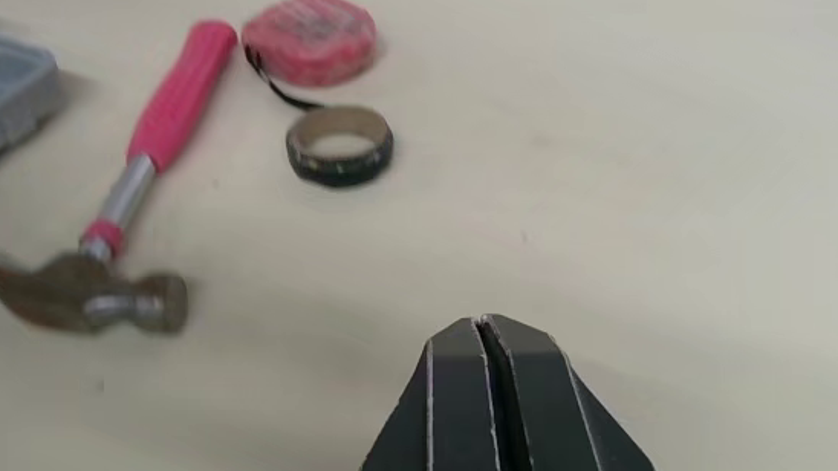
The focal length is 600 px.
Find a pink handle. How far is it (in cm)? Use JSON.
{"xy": [165, 126], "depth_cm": 24.0}
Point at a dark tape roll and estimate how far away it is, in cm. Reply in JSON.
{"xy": [355, 170], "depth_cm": 23.4}
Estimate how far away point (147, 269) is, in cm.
20.3
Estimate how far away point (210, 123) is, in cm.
25.8
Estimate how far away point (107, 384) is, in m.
0.171
